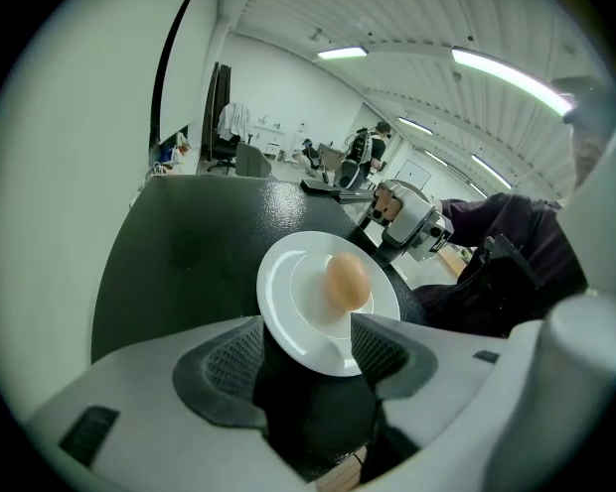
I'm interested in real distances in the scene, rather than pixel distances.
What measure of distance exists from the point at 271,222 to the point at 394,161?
7.635m

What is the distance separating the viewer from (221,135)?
2000 millimetres

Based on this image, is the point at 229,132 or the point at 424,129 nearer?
the point at 229,132

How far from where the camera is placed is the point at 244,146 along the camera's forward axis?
1232 mm

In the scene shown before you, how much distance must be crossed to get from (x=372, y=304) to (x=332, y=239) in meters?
0.100

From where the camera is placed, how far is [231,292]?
0.124m

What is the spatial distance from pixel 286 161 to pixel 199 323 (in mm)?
4479

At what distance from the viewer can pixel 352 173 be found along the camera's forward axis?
74.81 inches

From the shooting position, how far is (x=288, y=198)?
264 millimetres

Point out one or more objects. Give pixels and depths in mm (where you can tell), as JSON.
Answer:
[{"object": "plate", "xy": [289, 289], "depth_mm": 144}, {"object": "egg", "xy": [347, 281]}]

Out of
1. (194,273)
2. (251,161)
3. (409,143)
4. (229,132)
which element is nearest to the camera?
(194,273)

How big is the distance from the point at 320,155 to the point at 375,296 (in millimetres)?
4222

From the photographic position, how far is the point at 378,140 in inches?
63.55

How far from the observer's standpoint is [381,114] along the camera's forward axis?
3.959 m

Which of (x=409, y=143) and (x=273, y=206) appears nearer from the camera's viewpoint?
(x=273, y=206)

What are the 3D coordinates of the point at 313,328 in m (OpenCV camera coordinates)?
(0.005, 0.075, 0.125)

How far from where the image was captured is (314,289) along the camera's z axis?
156 millimetres

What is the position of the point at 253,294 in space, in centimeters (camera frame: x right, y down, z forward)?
(-5.0, 4.5, 13.1)
